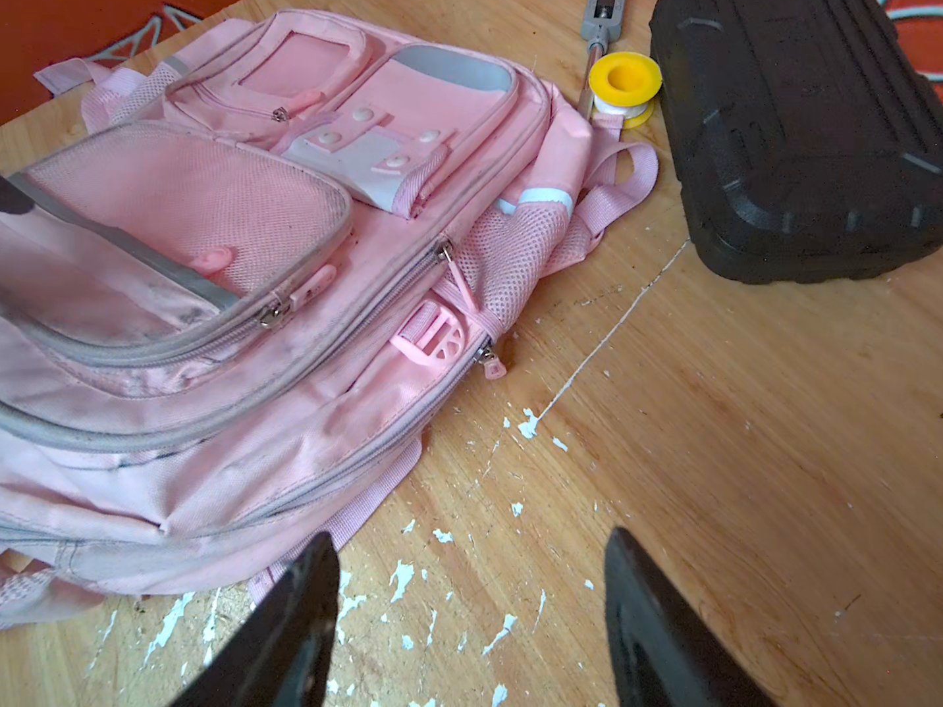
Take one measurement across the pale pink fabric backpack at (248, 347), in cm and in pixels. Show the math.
True size ~ 28.6 cm
Edge pixels: (45, 158), (395, 485)
Apparent size = sqrt((395 - 45)**2 + (485 - 158)**2) = 479 px
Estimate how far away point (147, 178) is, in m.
0.264
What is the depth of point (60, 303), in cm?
19.5
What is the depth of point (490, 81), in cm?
33.4
